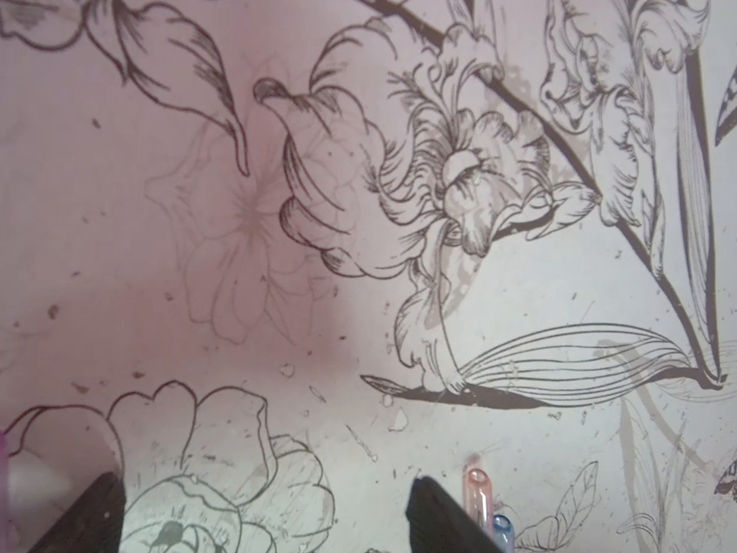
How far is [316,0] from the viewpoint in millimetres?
97

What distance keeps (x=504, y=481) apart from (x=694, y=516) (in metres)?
0.211

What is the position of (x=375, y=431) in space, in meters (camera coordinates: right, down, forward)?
(0.001, 0.046, 0.135)

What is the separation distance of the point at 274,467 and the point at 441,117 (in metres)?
0.106

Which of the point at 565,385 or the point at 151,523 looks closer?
the point at 151,523

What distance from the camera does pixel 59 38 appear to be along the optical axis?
0.065m

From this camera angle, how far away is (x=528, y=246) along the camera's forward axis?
0.164 m

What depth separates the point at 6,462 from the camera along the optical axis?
70mm

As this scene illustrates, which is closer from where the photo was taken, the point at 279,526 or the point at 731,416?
the point at 279,526

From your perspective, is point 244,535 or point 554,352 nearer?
point 244,535

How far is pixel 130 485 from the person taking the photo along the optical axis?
0.088m

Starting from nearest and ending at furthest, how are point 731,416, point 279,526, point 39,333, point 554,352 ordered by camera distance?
1. point 39,333
2. point 279,526
3. point 554,352
4. point 731,416

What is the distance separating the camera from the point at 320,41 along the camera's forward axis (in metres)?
0.099

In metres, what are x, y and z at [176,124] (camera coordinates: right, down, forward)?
(-0.041, -0.031, 0.081)

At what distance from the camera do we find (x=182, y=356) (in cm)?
9.1

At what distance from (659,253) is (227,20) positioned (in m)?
0.216

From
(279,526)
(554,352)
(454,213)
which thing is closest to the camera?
(279,526)

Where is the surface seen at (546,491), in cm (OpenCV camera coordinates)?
(7.4, 8.8, 20.5)

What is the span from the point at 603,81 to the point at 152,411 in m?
0.185

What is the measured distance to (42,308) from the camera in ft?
0.230

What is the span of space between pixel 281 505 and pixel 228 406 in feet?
0.119

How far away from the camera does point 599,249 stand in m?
0.193

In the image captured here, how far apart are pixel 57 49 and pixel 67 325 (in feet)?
0.167
